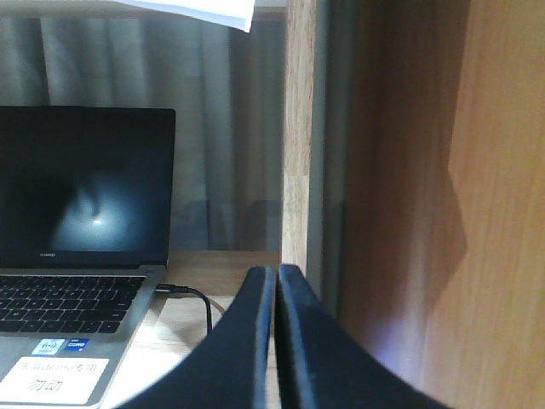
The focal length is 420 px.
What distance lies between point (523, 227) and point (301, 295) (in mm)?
264

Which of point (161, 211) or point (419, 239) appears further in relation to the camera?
point (161, 211)

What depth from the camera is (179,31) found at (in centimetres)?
62.5

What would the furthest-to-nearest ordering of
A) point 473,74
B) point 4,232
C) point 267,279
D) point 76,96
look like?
point 76,96
point 4,232
point 473,74
point 267,279

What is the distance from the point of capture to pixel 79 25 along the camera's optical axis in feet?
2.027

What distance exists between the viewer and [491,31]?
12.94 inches

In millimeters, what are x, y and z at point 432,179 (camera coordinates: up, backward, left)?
(12, -411, -153)

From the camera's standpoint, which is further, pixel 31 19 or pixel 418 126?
pixel 31 19

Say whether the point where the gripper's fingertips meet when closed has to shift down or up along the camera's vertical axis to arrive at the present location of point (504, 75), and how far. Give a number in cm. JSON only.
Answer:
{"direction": "up", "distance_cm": 11.6}

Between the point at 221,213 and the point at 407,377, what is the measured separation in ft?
1.250

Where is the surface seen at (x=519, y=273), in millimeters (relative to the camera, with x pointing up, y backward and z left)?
(-58, -303, -174)

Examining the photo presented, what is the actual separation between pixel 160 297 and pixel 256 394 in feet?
1.532

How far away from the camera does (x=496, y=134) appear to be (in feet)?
1.062

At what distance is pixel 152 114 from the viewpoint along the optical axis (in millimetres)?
583

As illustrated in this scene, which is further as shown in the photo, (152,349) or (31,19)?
(31,19)

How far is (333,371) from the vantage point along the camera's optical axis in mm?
69

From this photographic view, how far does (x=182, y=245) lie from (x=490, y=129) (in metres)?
0.513

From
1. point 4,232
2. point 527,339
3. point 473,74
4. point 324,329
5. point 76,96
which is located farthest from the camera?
point 76,96

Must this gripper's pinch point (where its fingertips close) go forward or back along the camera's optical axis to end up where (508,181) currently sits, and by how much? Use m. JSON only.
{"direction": "forward", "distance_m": 0.192}

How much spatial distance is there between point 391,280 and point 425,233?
0.128 m

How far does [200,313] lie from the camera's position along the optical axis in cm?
47.4

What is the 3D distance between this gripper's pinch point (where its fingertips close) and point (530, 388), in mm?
271

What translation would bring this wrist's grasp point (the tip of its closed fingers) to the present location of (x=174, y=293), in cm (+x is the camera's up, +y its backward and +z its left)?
(-9.3, -38.8, 12.1)

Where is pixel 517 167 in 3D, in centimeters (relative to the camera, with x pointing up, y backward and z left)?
(1.7, -30.5, -17.4)

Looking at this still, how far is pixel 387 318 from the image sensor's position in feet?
1.827

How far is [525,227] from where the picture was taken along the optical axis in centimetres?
29.8

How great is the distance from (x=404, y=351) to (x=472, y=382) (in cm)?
15.8
